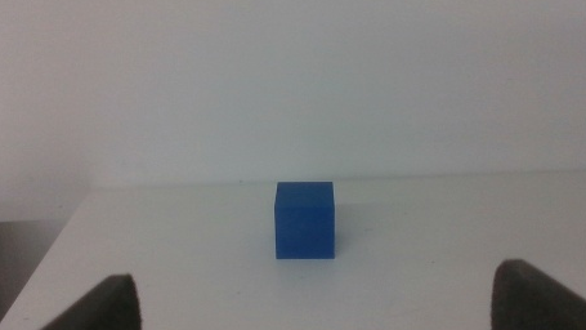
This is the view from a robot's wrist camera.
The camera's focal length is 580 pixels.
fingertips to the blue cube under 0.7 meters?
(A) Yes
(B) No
(A) Yes

